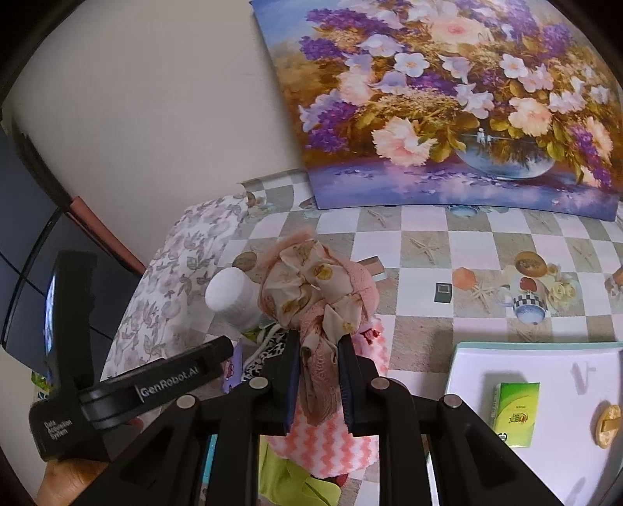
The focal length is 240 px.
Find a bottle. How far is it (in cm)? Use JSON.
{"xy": [232, 298], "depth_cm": 21.6}
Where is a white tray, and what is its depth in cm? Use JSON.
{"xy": [506, 362], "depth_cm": 17.3}
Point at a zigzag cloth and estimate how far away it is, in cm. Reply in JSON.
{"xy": [327, 444], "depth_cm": 17.4}
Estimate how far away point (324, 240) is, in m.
0.357
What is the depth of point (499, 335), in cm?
19.3
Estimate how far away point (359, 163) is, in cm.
31.9
